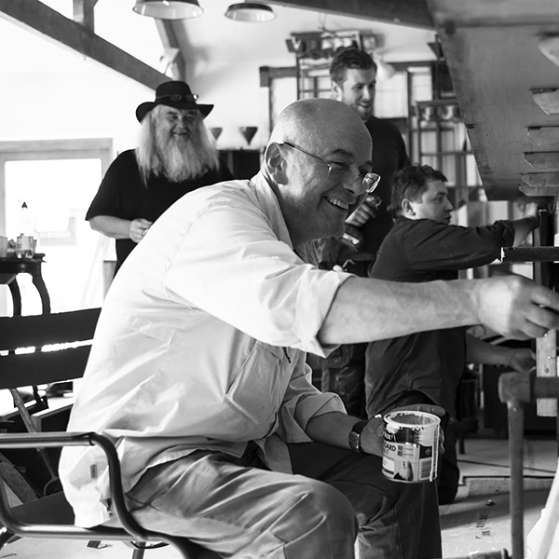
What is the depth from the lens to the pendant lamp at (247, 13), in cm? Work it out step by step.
Opposite edges: (225, 12), (276, 15)
Physical span across the line of sight ≈ 36.0 cm
Span in pixels = sqrt((276 - 225)^2 + (15 - 12)^2) = 51 px
Focal length ≈ 850 px
Depth = focal length * physical span / span in pixels = 850 * 36.0 / 51 = 600.0 cm
